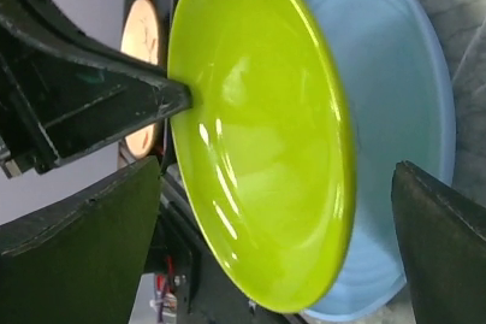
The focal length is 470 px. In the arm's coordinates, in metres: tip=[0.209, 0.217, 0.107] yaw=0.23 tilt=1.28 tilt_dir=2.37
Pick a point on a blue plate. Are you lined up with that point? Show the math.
Blue plate: at (378, 29)
Going straight down, the gripper lands at: (457, 164)
Gap right in the picture ≈ -0.056 m
Gap up in the picture ≈ 0.067 m
Picture right, in the arm's axes = (cos(yaw), sin(yaw)) = (cos(0.23), sin(0.23)) = (0.974, 0.228)
Picture up, in the arm's axes = (-sin(yaw), cos(yaw)) = (-0.228, 0.974)
Move = gap right × picture right + gap up × picture up = -0.056 × (0.974, 0.228) + 0.067 × (-0.228, 0.974) = (-0.070, 0.052) m
Target = tip + move = (0.209, 0.217) + (-0.070, 0.052) = (0.139, 0.269) m
Distance to move = √((-0.070)² + 0.052²) = 0.087 m
Lined up (within 0.02 m)? 0.087 ≥ 0.02, so no
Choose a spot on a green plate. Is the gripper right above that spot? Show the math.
Green plate: at (265, 145)
Going straight down, the gripper lands at: (457, 164)
Gap right in the picture ≈ -0.069 m
Gap up in the picture ≈ 0.007 m
Picture right, in the arm's axes = (cos(yaw), sin(yaw)) = (cos(0.23), sin(0.23)) = (0.974, 0.228)
Picture up, in the arm's axes = (-sin(yaw), cos(yaw)) = (-0.228, 0.974)
Move = gap right × picture right + gap up × picture up = -0.069 × (0.974, 0.228) + 0.007 × (-0.228, 0.974) = (-0.069, -0.009) m
Target = tip + move = (0.209, 0.217) + (-0.069, -0.009) = (0.140, 0.208) m
Distance to move = √((-0.069)² + (-0.009)²) = 0.070 m
Lined up (within 0.02 m)? 0.070 ≥ 0.02, so no
